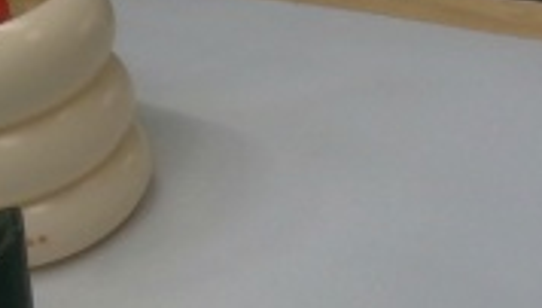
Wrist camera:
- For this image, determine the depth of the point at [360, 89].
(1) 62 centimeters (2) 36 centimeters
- 2
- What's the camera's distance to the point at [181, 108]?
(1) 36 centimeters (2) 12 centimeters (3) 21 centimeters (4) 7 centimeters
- 1
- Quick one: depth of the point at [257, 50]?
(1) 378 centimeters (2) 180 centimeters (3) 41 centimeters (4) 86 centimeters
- 3
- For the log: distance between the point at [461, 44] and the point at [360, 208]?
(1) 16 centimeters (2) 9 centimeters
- 1
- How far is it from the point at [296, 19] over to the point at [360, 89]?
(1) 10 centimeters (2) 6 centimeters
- 1
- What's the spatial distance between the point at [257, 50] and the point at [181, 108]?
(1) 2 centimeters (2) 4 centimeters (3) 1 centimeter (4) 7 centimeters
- 4
